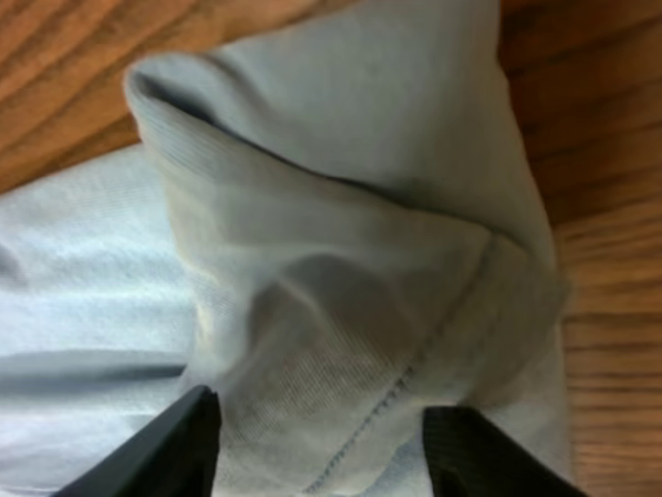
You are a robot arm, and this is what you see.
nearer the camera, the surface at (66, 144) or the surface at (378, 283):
The surface at (378, 283).
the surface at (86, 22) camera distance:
104 millimetres.
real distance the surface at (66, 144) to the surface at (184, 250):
49 millimetres.
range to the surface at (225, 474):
109 millimetres.
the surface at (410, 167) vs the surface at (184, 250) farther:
The surface at (184, 250).
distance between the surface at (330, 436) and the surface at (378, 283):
38 millimetres.
